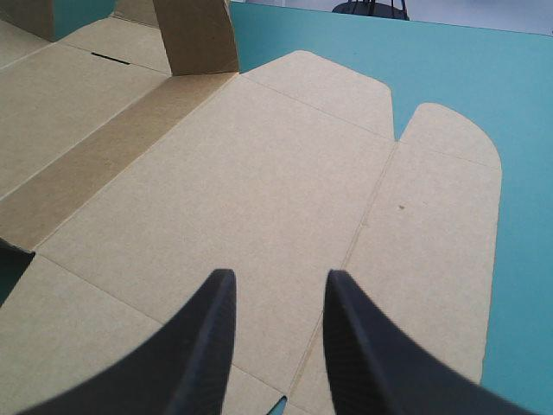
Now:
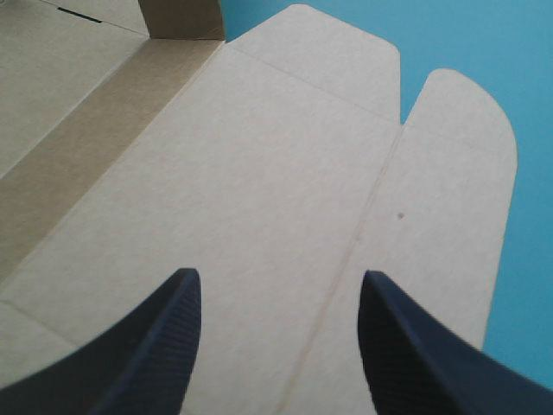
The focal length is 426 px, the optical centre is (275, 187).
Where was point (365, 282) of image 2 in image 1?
on the gripper
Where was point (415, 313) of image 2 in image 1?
on the gripper
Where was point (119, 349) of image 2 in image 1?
on the gripper
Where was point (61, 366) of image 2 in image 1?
on the gripper
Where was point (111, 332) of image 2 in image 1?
on the gripper
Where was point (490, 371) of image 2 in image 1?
on the gripper
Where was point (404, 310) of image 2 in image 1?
on the gripper
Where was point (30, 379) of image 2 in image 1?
on the gripper
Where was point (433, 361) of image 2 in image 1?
on the gripper
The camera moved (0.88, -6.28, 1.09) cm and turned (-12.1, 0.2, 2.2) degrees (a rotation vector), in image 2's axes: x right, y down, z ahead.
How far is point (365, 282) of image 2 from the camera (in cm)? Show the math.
Same point in image 1: it moves with the camera, so can't triangulate
Depth by eye ≈ 11.2 cm
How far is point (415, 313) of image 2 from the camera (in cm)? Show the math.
Same point in image 1: it moves with the camera, so can't triangulate
Depth by eye ≈ 9.5 cm
